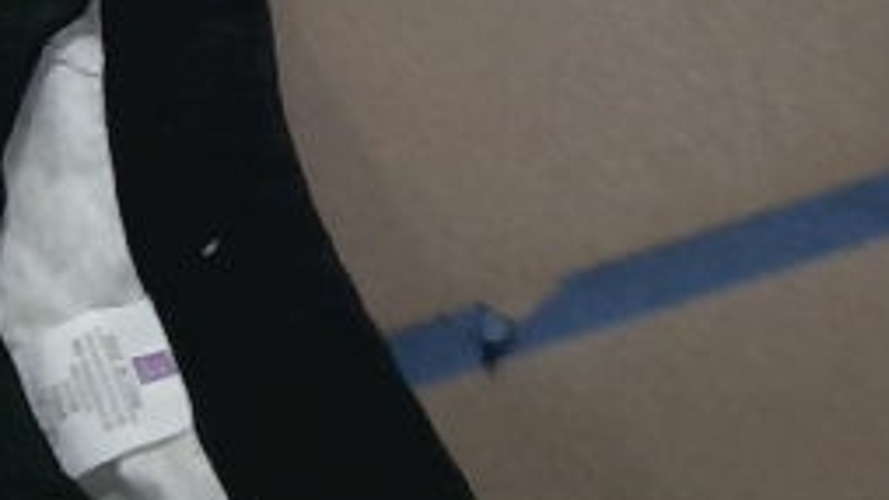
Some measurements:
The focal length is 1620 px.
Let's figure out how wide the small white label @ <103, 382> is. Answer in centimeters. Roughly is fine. 2 centimeters.
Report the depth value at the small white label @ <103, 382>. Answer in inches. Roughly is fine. 9 inches.
